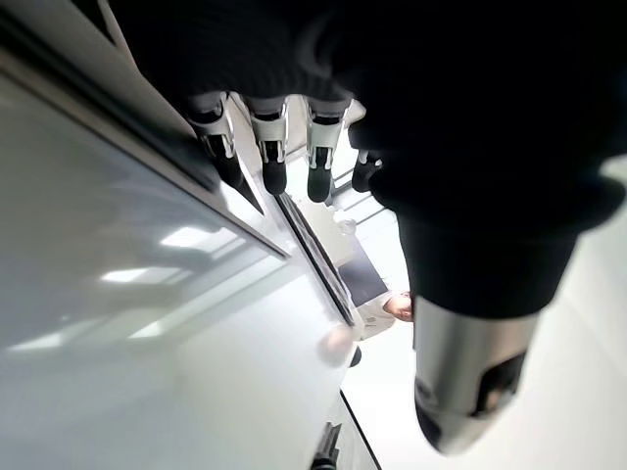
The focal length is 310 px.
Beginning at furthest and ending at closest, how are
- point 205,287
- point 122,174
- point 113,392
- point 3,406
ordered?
point 205,287
point 122,174
point 113,392
point 3,406

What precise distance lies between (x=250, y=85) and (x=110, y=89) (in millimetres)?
44

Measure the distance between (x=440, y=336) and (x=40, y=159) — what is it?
3.88 inches

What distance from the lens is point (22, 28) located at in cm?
6.5

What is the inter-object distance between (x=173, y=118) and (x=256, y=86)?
63 millimetres

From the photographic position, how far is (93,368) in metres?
0.066

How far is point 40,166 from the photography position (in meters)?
0.069

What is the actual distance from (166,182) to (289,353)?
117 mm

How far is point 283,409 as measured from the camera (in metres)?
0.150

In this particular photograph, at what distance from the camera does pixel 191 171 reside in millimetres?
130

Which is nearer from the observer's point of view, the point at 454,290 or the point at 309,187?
the point at 454,290

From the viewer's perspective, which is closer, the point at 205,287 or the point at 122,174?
the point at 122,174

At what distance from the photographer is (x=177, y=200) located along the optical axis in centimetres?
11.9

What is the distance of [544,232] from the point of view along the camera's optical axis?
1.97 inches

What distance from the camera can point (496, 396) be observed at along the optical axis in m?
0.074

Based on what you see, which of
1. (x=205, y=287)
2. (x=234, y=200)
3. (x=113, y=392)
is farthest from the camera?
(x=234, y=200)

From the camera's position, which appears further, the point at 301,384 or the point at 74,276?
the point at 301,384

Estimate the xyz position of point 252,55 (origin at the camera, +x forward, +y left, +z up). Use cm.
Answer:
(6.7, 1.4, 4.3)

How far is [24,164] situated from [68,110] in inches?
0.89

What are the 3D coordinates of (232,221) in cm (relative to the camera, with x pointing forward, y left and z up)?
(16.8, 4.7, 1.7)

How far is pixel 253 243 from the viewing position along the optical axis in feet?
0.620

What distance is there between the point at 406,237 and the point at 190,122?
0.102m

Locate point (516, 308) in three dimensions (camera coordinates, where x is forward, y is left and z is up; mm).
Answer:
(60, -39, -11)
